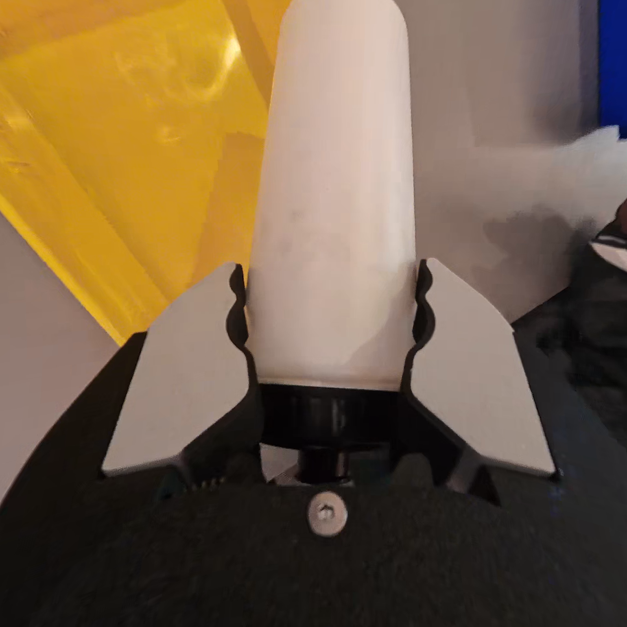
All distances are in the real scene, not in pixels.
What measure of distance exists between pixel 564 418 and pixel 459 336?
0.092 feet

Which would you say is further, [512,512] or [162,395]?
[162,395]

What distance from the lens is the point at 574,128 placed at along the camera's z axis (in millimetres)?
390

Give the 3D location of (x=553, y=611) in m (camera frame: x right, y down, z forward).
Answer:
(0.030, 0.036, 0.042)

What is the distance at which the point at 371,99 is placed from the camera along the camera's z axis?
0.408ft

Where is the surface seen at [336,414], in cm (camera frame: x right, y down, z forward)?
(0.8, 2.9, 10.0)

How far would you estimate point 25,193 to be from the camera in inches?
7.69

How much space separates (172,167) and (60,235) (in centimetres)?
10.8

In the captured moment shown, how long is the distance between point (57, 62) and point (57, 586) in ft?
1.046

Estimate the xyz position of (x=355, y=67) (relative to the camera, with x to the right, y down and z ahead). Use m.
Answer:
(0.018, -0.104, 0.127)

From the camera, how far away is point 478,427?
6.5cm

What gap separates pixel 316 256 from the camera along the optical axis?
110 millimetres

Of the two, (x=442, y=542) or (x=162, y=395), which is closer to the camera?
(x=442, y=542)

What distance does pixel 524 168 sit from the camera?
1.278ft

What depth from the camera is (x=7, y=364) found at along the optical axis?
30.3cm

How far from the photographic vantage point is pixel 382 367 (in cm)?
10.6

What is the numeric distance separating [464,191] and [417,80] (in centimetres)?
13.6

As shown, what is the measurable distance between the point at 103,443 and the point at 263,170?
0.358 feet

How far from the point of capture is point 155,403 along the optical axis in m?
0.074

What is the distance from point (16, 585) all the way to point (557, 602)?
0.235 feet
